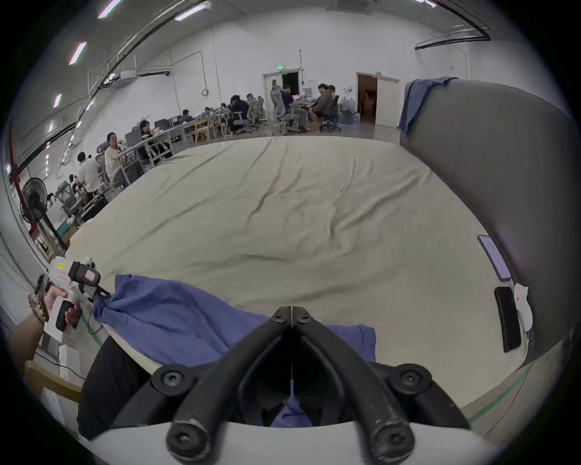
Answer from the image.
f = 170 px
closest to lens, the spot at x=372, y=129 or the spot at x=279, y=90: spot at x=279, y=90
camera depth of the spot at x=355, y=126 (m): 4.68
measured depth of the spot at x=363, y=128 (m): 4.54
the spot at x=378, y=126 camera range (m): 5.03
